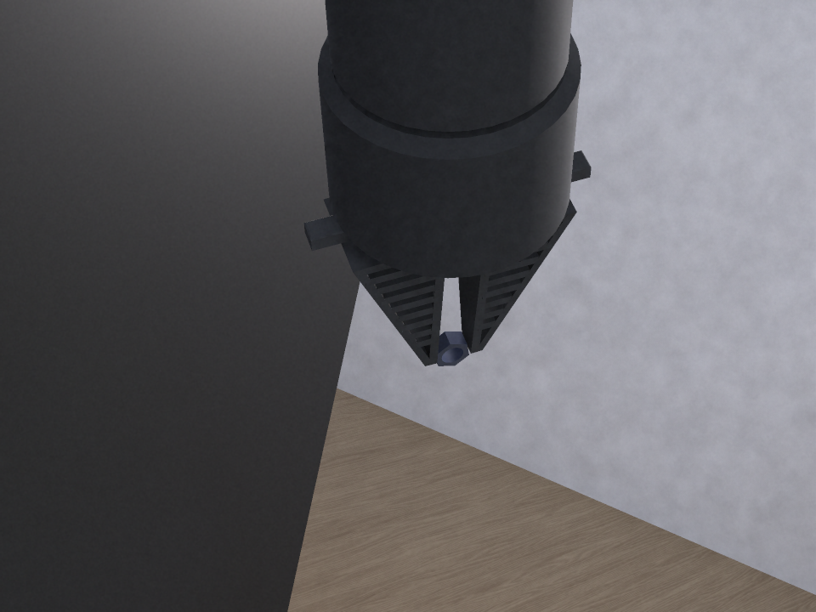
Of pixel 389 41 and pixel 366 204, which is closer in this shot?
pixel 389 41

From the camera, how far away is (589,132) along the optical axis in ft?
9.618

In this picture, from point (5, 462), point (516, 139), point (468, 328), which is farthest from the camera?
point (5, 462)

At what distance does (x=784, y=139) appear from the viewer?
2741 mm

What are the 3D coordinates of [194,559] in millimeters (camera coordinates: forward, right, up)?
(863, -122, -145)

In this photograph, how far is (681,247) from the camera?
9.416 feet

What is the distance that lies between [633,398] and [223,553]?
215.5 centimetres

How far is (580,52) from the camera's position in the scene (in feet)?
9.569

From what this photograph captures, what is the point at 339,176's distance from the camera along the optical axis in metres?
0.476

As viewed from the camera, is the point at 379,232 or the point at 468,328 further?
the point at 468,328

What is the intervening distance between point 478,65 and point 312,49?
38.2 cm

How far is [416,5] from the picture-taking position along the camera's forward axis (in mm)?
403

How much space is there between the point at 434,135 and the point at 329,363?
0.464 meters

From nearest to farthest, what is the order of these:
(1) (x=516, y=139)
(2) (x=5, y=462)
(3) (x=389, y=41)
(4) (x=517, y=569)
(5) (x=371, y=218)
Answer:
(3) (x=389, y=41) → (1) (x=516, y=139) → (5) (x=371, y=218) → (2) (x=5, y=462) → (4) (x=517, y=569)

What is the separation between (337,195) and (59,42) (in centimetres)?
23.4

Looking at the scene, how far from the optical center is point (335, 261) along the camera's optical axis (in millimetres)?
865

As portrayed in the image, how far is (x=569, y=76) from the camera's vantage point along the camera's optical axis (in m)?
0.458

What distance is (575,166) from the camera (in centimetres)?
52.0

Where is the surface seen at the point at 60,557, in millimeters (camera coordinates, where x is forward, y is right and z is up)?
(780, -179, -130)

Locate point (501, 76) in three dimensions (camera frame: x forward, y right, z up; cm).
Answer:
(42.6, 2.6, 6.5)

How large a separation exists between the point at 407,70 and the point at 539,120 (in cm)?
4.7

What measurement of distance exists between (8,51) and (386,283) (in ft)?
0.760

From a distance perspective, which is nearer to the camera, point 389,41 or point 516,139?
point 389,41
